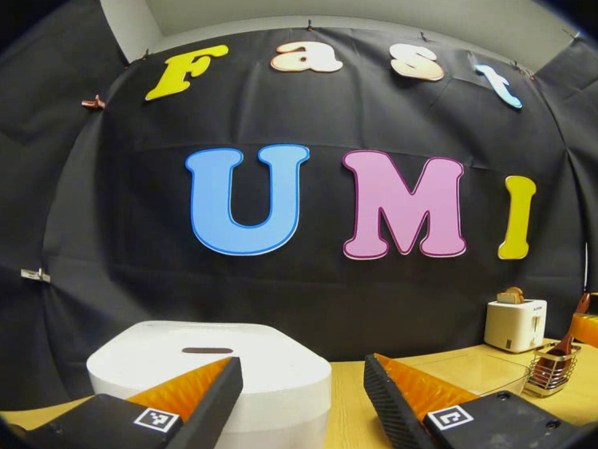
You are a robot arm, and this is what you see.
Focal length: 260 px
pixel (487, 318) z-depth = 59.3 centimetres
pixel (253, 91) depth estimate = 66.3 centimetres
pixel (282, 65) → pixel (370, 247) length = 68.9 centimetres
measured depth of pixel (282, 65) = 67.7 centimetres
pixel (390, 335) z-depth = 60.9 centimetres
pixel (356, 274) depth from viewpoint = 61.3 centimetres
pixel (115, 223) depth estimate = 62.8 centimetres
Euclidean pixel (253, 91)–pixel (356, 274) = 65.8 centimetres
